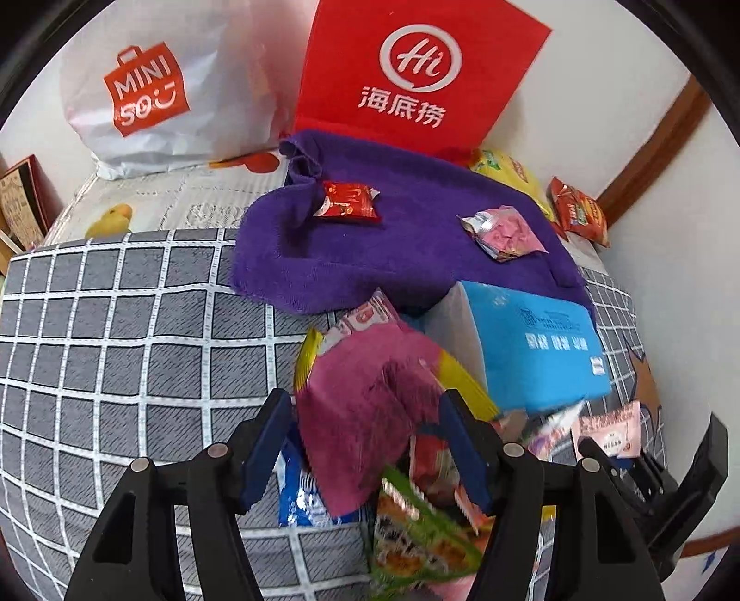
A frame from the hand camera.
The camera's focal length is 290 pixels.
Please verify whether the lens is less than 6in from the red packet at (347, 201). no
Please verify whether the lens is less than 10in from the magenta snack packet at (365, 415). yes
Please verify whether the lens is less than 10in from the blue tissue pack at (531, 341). yes
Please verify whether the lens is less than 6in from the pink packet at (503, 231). no
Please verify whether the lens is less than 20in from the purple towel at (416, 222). yes
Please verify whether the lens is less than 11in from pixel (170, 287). yes
